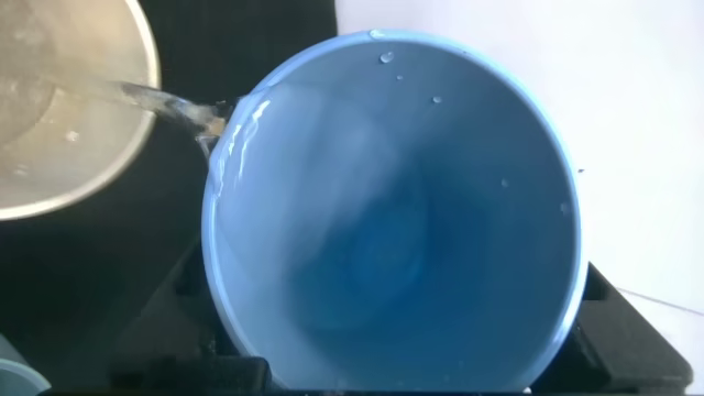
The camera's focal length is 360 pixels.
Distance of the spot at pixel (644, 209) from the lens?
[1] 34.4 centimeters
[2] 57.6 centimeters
[1] 34.4 centimeters

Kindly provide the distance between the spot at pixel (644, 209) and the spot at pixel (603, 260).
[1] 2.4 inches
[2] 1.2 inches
[1] 2.4 inches

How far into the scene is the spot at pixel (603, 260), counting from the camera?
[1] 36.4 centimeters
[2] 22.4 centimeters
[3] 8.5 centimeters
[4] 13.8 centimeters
[1] 36.4 centimeters

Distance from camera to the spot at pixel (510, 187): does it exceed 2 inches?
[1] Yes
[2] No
[1] Yes

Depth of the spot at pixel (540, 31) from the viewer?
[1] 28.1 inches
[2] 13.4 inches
[2] 13.4 inches

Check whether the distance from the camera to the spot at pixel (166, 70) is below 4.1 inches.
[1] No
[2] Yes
[1] No

